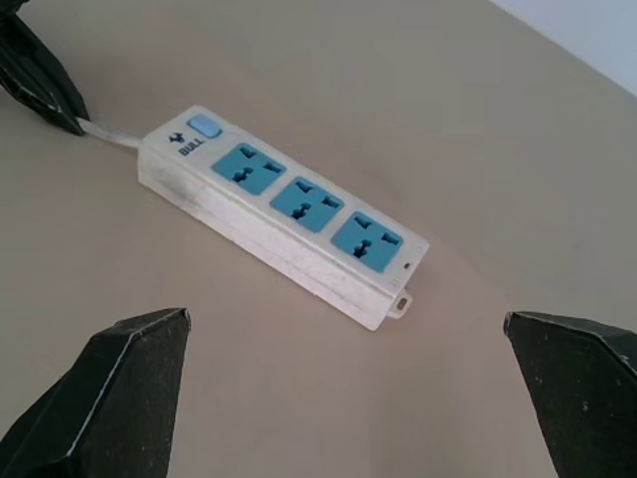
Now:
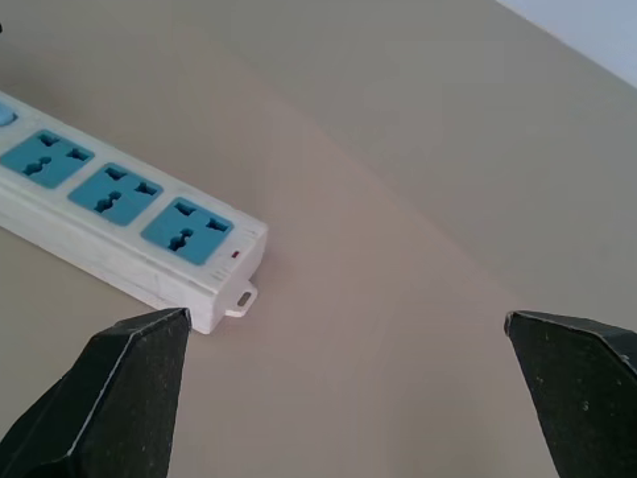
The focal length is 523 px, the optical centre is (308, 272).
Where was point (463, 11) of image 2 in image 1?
[451, 9]
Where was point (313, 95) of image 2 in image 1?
[304, 93]
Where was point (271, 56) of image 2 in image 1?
[264, 54]
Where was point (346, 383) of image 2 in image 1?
[330, 367]
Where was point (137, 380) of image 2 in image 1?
on the gripper
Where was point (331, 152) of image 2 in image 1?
[321, 149]
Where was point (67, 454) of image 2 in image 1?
on the gripper
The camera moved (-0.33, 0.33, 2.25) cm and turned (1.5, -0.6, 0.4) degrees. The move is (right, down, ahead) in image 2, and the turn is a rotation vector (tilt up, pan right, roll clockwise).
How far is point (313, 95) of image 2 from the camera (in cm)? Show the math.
Match in image 1: (304, 93)
Lens distortion: small
Without the rotation = (304, 93) rotated by (-1.5, 0.6, -0.4) degrees = (308, 108)
Disparity in y = 108 - 95 = 13 px
Pixels from centre = 108 - 272 = -164 px
Depth = (focal length * move down - pixels from centre * move ahead) / disparity = (523 * 0.33 - (-164) * 2.25) / 13 = (172.59 - (-369)) / 13 = 541.59 / 13 = 41.7 cm
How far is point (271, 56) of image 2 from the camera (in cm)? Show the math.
Match in image 1: (264, 54)
Lens distortion: small
Without the rotation = (264, 54) rotated by (-1.5, 0.6, -0.4) degrees = (268, 70)
Disparity in y = 70 - 56 = 14 px
Pixels from centre = 70 - 272 = -202 px
Depth = (focal length * move down - pixels from centre * move ahead) / disparity = (523 * 0.33 - (-202) * 2.25) / 14 = (172.59 - (-454.5)) / 14 = 627.09 / 14 = 44.8 cm
